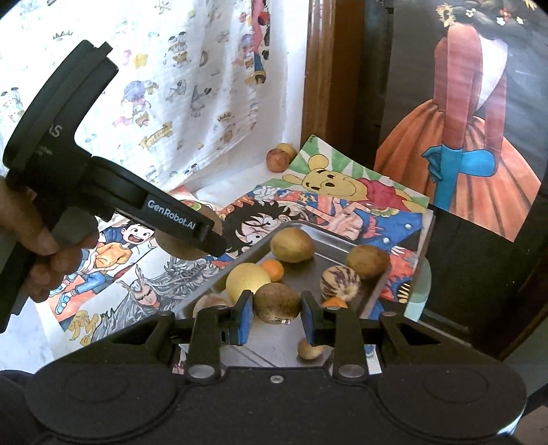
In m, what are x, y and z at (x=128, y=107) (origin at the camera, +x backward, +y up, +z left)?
(-0.325, 0.208, 0.237)

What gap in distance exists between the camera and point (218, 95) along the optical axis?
1.522ft

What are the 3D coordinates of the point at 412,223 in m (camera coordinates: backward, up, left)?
(-0.410, 0.025, -0.242)

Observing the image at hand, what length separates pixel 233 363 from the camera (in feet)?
0.834

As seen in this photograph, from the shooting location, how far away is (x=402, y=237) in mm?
405

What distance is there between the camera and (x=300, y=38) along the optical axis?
53.2 cm

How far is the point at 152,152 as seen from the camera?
1.314 feet

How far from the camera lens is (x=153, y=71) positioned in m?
0.322

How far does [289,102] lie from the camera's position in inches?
25.89

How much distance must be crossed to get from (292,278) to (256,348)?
12.3 cm

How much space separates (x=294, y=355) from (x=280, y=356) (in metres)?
0.015

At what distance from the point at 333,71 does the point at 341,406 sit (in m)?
0.708

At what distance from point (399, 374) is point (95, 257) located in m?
0.461

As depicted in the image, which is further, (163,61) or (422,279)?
(422,279)

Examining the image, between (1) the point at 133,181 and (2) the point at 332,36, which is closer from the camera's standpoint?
(1) the point at 133,181

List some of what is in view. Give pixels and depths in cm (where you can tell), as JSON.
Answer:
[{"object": "small tan fruit", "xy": [310, 348]}, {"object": "brown round fruit", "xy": [276, 303], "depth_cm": 13.3}]

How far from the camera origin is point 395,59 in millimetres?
582

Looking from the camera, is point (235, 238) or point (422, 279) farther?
point (422, 279)
